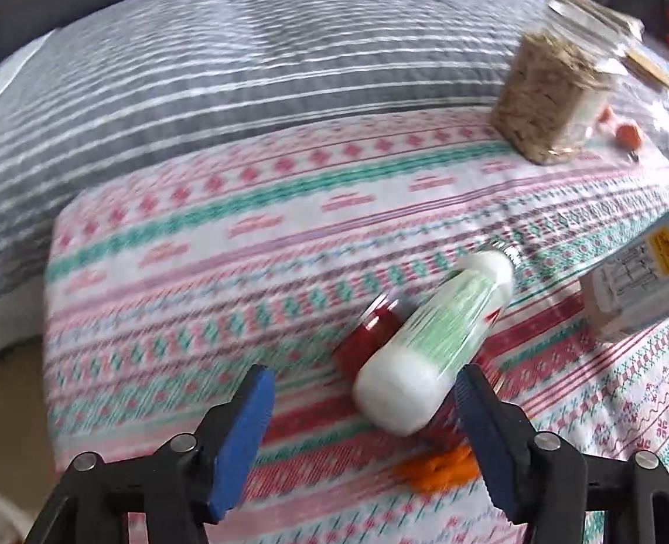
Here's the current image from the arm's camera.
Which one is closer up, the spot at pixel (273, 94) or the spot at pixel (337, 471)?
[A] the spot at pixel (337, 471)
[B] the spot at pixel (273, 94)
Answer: [A]
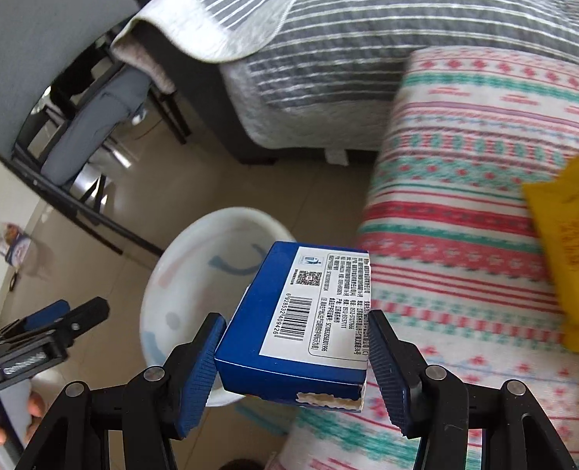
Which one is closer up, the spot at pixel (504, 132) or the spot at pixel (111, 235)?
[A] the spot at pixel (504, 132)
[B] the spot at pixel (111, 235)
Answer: [A]
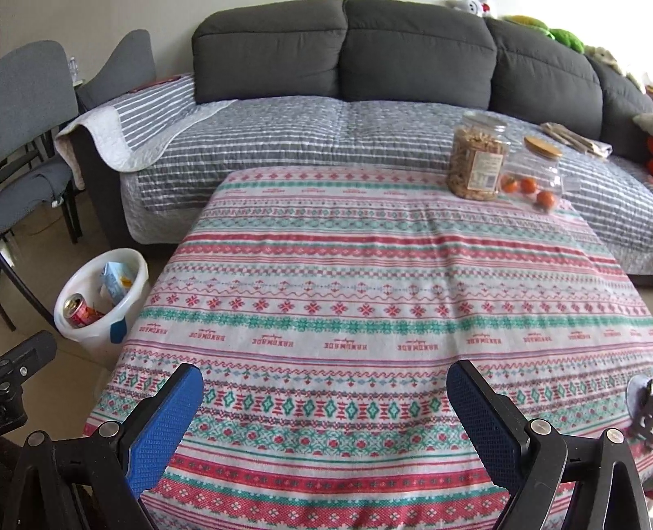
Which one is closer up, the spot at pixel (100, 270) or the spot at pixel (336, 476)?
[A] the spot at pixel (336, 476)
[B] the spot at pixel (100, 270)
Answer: [A]
